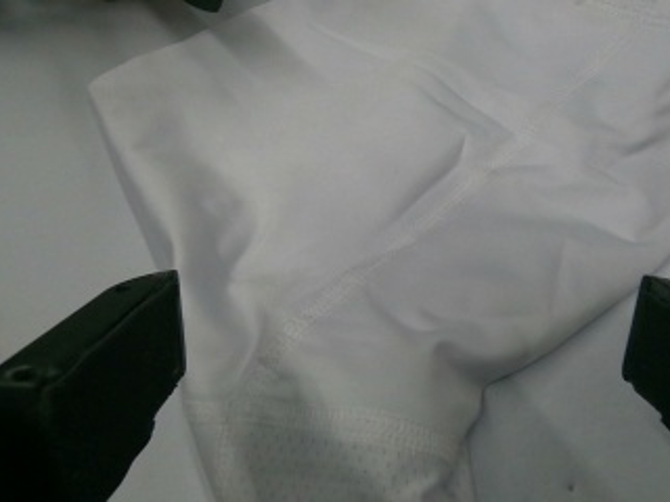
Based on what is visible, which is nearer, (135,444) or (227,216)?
(135,444)

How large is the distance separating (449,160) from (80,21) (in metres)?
0.247

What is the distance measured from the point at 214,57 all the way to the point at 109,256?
118 mm

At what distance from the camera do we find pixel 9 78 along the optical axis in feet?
0.824

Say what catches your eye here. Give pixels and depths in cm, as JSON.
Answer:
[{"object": "wrinkled cloth", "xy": [407, 241], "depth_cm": 14.0}]

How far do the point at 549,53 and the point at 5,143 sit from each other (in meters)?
0.245

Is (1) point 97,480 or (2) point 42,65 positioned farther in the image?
(2) point 42,65

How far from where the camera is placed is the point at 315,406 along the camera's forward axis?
0.113m

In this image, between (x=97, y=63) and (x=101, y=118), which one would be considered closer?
(x=101, y=118)

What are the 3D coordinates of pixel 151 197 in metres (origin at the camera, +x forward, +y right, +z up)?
(0.181, -0.071, 0.021)

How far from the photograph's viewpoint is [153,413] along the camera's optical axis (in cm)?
7.9

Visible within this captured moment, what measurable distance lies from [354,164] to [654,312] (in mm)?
112

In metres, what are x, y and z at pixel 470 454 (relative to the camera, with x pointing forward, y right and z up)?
(0.115, 0.035, -0.053)

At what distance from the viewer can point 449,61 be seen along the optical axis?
18.7 cm

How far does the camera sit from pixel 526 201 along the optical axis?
0.138 meters

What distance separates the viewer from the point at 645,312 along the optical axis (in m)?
0.080

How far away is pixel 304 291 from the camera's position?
138mm

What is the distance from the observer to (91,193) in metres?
0.191
